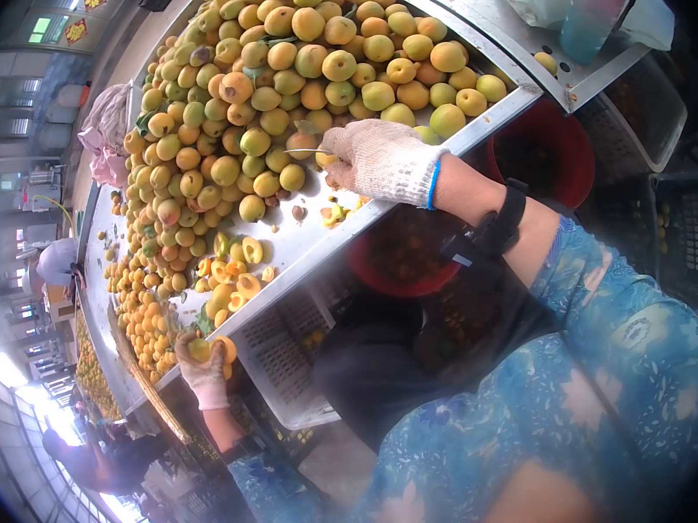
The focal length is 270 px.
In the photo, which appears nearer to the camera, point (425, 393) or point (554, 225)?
point (554, 225)

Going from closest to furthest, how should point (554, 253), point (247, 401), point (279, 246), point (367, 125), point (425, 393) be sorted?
point (554, 253)
point (367, 125)
point (425, 393)
point (279, 246)
point (247, 401)

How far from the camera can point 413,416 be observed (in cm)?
26.9

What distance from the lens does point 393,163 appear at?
0.731 feet

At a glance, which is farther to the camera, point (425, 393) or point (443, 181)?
point (425, 393)

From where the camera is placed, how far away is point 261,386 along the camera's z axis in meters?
0.696

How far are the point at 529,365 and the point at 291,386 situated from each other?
0.739 m

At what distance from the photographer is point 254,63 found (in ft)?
0.939

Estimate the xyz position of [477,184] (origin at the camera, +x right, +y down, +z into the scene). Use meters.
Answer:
(0.109, -0.064, 0.204)

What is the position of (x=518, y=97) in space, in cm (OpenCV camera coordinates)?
(21.1, -20.1, 23.8)

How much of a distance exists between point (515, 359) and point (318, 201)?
0.347 metres

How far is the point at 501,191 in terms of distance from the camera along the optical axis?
20.5cm

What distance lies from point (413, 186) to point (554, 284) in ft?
0.528

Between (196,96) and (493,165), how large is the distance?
0.559 metres

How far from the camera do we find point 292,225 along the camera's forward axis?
43.7 cm

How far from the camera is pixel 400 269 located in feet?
2.033

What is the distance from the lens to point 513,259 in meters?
0.221

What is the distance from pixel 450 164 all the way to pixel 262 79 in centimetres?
29.3

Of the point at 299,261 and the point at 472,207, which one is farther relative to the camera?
the point at 299,261

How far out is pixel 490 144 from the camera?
17.34 inches

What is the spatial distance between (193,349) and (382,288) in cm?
40.9

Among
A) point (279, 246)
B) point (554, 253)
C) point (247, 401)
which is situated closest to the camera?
point (554, 253)

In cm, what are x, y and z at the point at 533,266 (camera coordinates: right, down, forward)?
(16.9, 0.5, 20.7)
